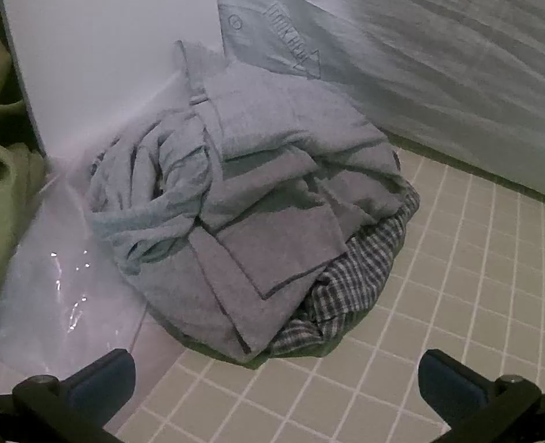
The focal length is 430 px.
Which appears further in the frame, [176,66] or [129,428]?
[176,66]

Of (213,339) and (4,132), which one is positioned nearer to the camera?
(213,339)

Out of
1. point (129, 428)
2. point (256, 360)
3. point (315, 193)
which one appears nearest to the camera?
point (129, 428)

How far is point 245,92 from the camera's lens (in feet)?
1.571

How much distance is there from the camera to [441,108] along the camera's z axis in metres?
0.534

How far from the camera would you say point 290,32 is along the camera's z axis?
601mm

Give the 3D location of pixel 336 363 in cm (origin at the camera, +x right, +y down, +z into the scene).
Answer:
(5.1, 11.3, 32.6)

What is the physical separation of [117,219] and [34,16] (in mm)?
260

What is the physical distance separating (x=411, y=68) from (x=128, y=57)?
1.233 feet

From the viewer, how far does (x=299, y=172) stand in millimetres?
384

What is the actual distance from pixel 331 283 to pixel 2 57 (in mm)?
426

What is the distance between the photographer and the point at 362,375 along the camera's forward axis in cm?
31.7

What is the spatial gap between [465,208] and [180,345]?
1.234 ft

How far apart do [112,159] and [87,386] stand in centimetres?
40.1

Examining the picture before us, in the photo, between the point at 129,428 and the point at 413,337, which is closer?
the point at 129,428

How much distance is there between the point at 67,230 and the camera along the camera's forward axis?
15.26 inches

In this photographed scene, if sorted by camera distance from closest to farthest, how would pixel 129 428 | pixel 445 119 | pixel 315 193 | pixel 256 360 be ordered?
pixel 129 428 → pixel 256 360 → pixel 315 193 → pixel 445 119

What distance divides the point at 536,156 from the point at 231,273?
0.425 m

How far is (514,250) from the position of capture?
17.29 inches

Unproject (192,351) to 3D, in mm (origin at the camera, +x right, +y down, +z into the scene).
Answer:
(-66, 105, 332)

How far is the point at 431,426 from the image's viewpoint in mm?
279

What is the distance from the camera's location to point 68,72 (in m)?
0.446

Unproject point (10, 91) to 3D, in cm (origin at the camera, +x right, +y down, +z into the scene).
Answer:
(-30.5, -15.7, 41.4)
